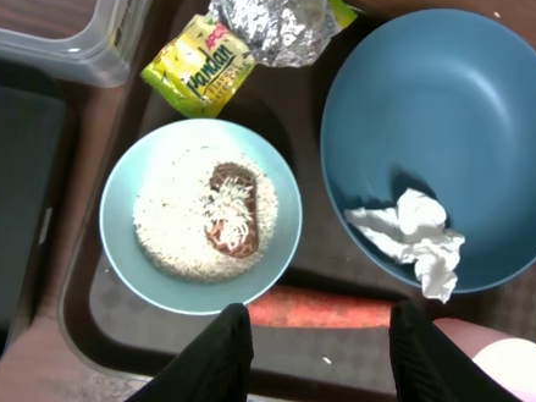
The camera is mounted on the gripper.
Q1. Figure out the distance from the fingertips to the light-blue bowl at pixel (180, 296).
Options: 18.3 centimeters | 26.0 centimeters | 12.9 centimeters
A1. 18.3 centimeters

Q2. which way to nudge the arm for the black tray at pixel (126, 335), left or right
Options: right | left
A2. left

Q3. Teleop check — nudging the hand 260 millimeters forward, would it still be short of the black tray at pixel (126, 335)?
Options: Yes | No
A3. No

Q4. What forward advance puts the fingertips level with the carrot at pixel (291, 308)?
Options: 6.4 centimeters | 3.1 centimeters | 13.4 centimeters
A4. 13.4 centimeters

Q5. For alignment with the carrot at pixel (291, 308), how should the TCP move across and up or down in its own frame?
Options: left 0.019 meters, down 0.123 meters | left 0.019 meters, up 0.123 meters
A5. left 0.019 meters, down 0.123 meters

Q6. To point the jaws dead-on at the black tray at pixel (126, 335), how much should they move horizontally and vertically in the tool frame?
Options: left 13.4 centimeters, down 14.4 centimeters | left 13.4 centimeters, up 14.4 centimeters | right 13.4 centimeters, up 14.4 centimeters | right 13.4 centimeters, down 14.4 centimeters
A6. left 13.4 centimeters, down 14.4 centimeters

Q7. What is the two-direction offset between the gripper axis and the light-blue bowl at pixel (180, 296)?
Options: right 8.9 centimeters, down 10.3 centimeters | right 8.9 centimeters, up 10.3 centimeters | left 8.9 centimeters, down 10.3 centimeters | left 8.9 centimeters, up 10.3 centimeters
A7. left 8.9 centimeters, down 10.3 centimeters

